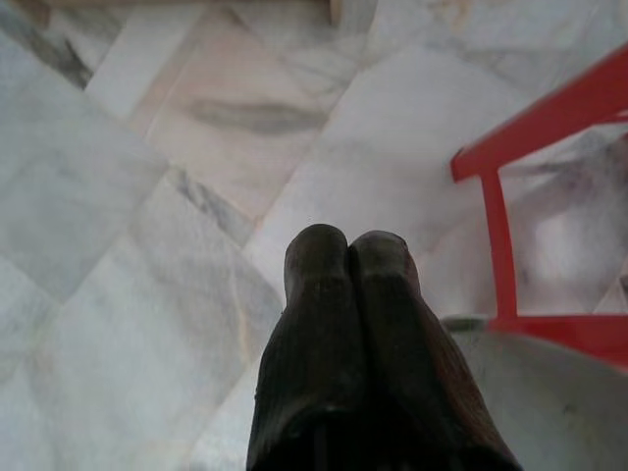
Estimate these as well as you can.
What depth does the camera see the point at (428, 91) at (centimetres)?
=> Somewhere near 70.4 cm.
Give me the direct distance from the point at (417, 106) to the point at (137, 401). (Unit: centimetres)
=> Roughly 69.3 cm in a straight line.
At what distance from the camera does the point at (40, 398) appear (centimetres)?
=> Depth: 67.5 cm.
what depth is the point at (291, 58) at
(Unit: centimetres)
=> Approximately 73.0 cm.
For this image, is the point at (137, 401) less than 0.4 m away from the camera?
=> no
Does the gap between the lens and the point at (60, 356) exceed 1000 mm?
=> no
